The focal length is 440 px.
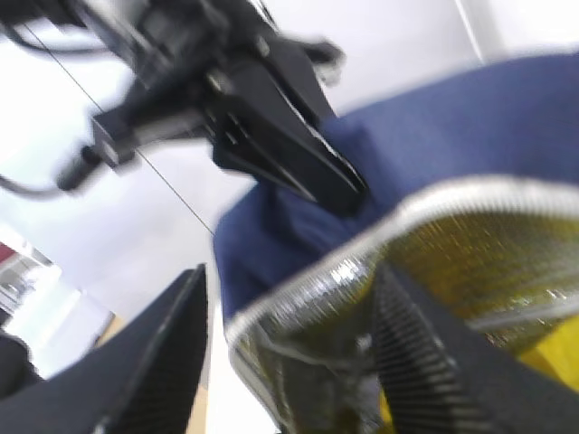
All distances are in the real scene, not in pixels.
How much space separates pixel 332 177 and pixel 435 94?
0.057 m

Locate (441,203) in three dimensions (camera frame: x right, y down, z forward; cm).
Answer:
(4.6, 0.1, 13.6)

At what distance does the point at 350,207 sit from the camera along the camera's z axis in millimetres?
195

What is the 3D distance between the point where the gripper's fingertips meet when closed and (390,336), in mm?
31

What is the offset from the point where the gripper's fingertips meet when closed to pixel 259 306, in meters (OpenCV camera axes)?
(-0.014, 0.023, 0.084)

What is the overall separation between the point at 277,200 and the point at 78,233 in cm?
118.6

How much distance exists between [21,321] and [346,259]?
226.1 centimetres

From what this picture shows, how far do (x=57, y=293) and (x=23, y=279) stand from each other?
340 millimetres

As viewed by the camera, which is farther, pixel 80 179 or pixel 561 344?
pixel 561 344

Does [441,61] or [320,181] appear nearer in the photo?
[320,181]

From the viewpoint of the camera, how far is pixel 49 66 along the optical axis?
986 mm

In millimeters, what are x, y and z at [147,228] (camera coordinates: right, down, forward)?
(-405, 79, 1247)

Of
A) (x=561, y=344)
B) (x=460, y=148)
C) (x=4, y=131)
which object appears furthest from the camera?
(x=4, y=131)

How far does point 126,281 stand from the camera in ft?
4.379

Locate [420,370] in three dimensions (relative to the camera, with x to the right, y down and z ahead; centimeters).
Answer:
(2.4, 3.2, 8.3)

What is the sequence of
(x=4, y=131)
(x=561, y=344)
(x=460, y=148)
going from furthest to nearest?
(x=4, y=131) > (x=561, y=344) > (x=460, y=148)

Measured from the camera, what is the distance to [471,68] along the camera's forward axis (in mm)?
150

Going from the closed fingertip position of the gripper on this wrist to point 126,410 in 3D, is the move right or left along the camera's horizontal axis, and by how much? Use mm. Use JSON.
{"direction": "left", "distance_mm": 22}

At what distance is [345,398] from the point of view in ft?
0.984

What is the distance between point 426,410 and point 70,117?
1.130 metres

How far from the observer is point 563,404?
61 millimetres

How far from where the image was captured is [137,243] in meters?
1.268

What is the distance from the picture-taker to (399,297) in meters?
0.097

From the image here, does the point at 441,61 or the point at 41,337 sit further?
the point at 41,337

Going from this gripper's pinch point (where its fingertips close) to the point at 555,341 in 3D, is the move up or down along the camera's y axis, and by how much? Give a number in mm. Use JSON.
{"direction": "down", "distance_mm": 59}

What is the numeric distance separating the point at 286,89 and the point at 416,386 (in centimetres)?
14.6

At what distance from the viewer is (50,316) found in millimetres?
2109
